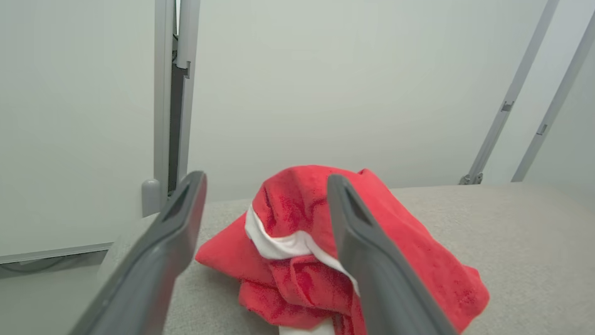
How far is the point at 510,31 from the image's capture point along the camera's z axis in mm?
979

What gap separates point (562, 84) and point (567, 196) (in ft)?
1.82

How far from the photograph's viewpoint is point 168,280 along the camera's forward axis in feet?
0.23

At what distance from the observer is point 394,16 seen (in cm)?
75.6

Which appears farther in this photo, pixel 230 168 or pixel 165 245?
pixel 230 168

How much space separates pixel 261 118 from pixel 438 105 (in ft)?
1.93

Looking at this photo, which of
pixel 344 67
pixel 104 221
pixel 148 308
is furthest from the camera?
pixel 344 67

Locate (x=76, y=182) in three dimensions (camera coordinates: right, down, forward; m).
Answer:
(-0.445, 0.031, 0.576)

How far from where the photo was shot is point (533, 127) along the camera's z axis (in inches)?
42.44

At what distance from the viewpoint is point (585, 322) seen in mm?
316

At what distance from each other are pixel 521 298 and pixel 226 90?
582 mm

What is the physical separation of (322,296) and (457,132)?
3.457ft

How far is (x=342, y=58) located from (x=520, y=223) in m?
0.49

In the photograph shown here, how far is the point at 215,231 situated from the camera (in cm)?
36.2

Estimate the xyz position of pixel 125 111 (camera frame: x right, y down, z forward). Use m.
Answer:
(-0.332, -0.109, 0.562)

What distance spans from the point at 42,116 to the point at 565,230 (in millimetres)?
885

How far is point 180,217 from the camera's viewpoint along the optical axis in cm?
8.2

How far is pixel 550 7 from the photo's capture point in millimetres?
996

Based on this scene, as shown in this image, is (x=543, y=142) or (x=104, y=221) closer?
(x=104, y=221)

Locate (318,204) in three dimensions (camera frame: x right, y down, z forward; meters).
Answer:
(0.013, 0.023, 0.199)

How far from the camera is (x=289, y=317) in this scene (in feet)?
0.69

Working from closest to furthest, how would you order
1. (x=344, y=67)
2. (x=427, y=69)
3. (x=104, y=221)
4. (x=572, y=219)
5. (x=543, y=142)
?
(x=572, y=219)
(x=104, y=221)
(x=344, y=67)
(x=427, y=69)
(x=543, y=142)
